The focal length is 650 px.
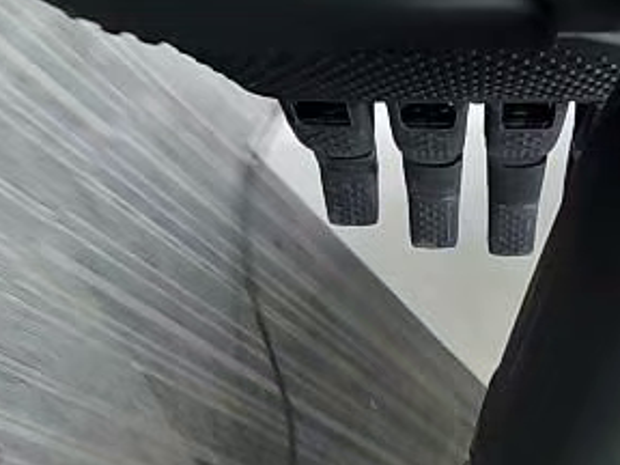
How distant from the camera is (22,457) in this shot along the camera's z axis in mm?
773

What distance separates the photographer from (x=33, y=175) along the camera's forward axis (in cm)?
75.9

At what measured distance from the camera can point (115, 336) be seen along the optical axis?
82.7 centimetres

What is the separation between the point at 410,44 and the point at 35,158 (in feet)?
2.456

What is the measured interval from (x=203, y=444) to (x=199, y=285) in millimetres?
207

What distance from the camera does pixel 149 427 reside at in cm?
86.4

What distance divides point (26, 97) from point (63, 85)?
0.124 feet

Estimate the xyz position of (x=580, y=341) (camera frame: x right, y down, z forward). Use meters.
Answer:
(0.027, 0.011, 0.062)

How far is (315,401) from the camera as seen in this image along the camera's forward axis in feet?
3.426

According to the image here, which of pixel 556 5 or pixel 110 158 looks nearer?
pixel 556 5

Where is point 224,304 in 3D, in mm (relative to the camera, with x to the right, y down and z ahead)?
(-104, 94, 921)

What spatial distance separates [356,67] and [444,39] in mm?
31

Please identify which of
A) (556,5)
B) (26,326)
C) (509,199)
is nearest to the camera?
(556,5)

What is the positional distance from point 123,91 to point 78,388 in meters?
0.328

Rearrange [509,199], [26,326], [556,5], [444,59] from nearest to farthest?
[556,5]
[444,59]
[509,199]
[26,326]

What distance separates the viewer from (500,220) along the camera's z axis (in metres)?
0.185

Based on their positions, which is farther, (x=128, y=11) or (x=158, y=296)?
(x=158, y=296)

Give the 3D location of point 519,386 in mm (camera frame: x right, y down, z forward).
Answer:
(23, 18, 71)

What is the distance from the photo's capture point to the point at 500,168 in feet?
0.529

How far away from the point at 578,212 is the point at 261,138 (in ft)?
2.900

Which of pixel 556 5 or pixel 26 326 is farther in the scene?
pixel 26 326

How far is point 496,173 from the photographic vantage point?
165 mm

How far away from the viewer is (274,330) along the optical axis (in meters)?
0.977
